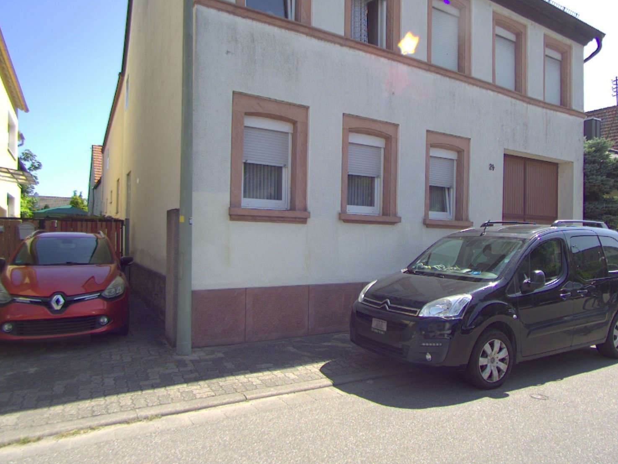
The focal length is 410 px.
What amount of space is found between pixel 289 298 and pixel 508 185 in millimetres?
6369

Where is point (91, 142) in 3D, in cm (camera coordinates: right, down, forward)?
(-2161, -854, 4041)

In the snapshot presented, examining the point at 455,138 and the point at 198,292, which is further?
the point at 455,138

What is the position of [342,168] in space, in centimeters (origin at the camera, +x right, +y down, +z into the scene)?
(56, -102, 689)

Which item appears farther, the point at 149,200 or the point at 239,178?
the point at 149,200

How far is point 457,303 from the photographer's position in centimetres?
427

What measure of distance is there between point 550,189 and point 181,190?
9.46m

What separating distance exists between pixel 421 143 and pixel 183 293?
200 inches

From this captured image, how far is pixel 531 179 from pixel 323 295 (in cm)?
665

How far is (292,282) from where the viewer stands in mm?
6331

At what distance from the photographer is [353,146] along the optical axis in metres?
7.26

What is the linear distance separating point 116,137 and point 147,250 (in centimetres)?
853

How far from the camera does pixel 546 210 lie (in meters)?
10.6

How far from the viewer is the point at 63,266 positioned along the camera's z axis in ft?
18.3

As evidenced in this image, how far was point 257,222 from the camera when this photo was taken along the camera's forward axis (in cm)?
606

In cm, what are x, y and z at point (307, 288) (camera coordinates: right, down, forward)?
(-2, 84, 646)

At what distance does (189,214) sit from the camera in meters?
5.54

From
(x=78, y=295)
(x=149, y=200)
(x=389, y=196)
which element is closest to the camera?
(x=78, y=295)

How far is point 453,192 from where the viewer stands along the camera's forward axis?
8.48 m

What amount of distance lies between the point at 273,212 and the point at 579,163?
874 cm

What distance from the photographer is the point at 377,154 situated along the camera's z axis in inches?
297

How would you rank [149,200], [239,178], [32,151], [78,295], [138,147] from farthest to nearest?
[32,151] > [138,147] > [149,200] > [239,178] > [78,295]
